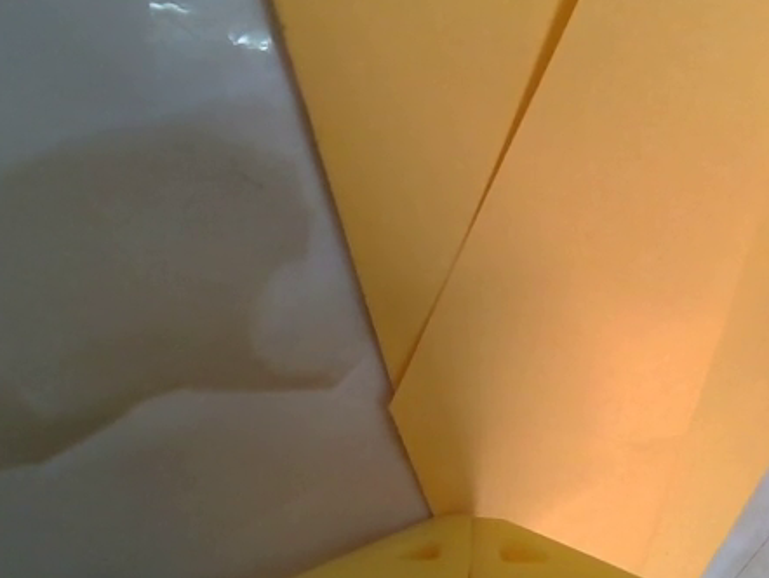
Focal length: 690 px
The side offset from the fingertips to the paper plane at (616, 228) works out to 1.8 cm right.
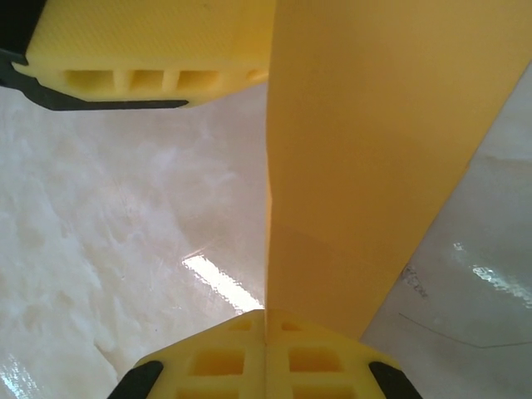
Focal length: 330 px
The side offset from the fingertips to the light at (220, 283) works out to 1.9 cm left.
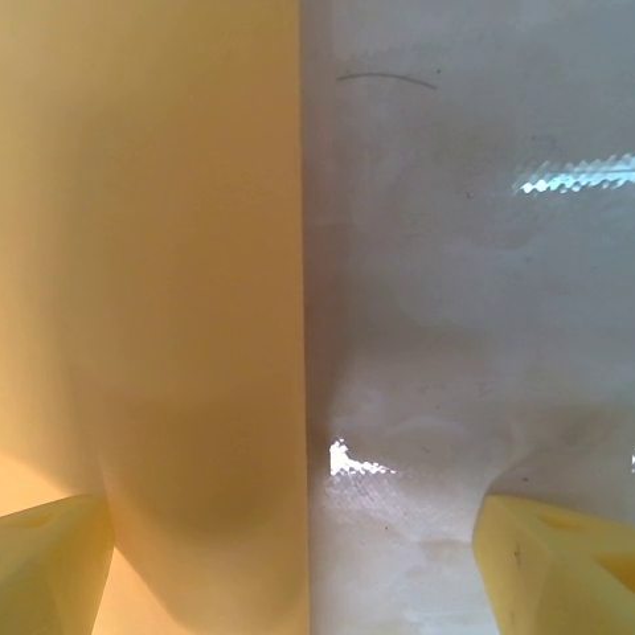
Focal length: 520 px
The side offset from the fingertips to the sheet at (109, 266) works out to 3.0 cm left.
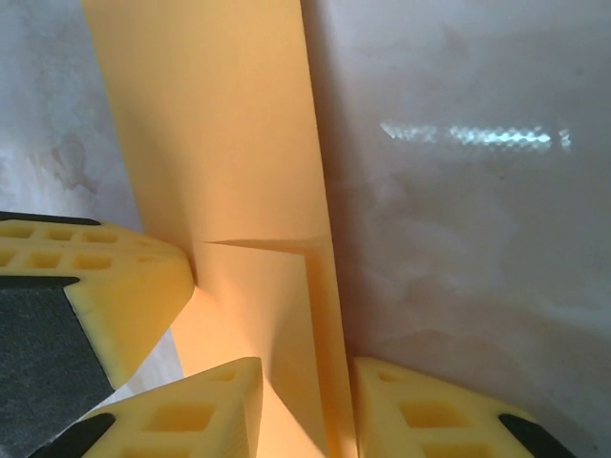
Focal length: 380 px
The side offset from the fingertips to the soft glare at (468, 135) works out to 2.6 cm right.
